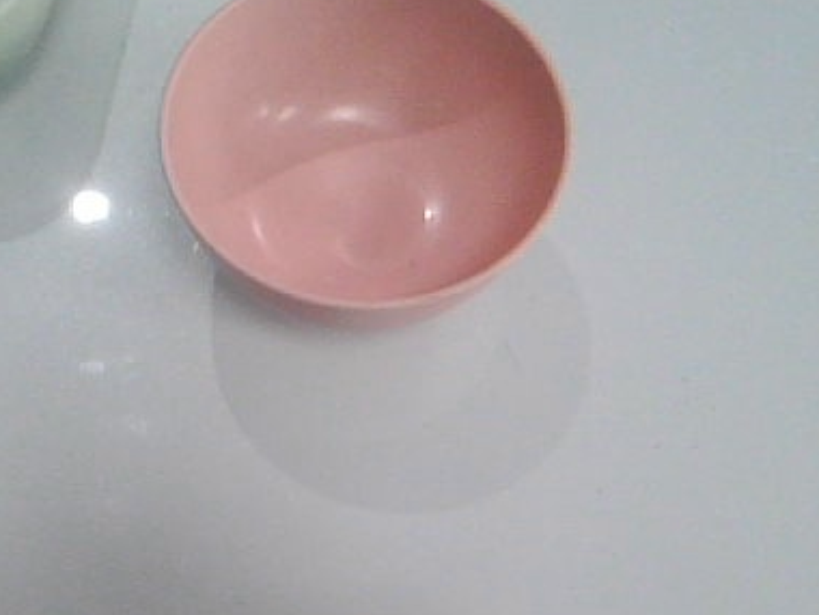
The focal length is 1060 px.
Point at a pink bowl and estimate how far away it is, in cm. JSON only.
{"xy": [365, 124], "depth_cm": 40.3}
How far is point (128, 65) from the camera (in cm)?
43.1
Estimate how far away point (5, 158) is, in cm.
41.4
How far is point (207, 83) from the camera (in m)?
0.375
